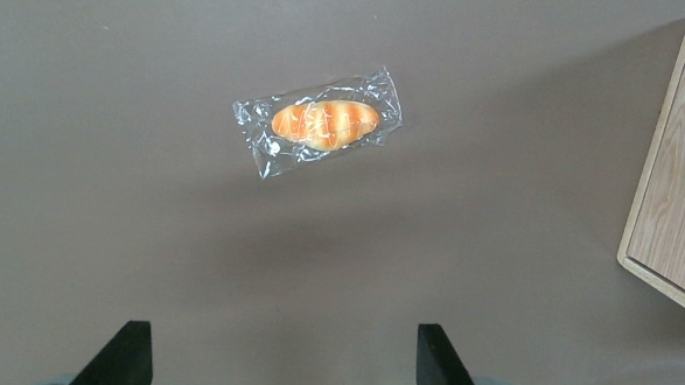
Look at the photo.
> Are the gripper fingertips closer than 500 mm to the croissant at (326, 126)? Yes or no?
Yes.
